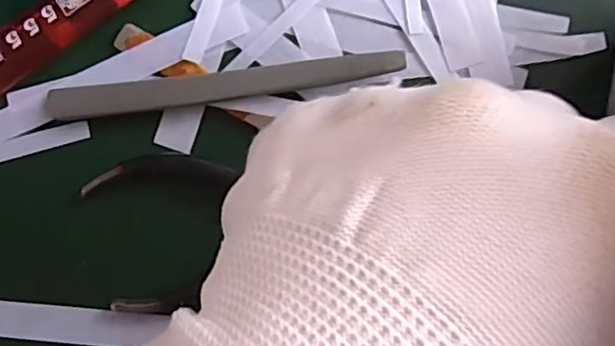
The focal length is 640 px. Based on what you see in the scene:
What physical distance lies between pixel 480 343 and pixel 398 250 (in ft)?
0.059

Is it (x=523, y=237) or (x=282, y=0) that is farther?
(x=282, y=0)

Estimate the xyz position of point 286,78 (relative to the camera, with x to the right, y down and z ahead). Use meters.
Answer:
(-0.008, -0.035, 0.237)

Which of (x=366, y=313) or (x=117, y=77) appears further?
(x=117, y=77)

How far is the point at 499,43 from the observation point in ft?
0.797

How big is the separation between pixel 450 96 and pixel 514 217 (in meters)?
0.024

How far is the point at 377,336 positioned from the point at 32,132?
0.188 metres

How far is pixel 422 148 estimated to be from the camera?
0.114 meters

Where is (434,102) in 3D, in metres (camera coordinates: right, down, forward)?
(0.022, -0.013, 0.116)

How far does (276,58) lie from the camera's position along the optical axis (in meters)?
0.241

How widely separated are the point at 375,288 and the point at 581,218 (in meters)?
0.033

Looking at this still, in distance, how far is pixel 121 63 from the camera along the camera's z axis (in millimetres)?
236

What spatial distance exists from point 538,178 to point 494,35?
0.148m

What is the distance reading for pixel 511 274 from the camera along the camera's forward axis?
10.4 centimetres

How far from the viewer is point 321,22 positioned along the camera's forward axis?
242mm

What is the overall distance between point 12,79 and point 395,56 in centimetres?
14.6

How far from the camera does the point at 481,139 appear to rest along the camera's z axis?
111 millimetres

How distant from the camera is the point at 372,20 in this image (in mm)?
243

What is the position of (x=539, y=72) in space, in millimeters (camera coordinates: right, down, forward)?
(83, -37, 244)

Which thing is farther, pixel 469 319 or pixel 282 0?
pixel 282 0

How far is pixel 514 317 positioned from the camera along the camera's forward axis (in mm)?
103
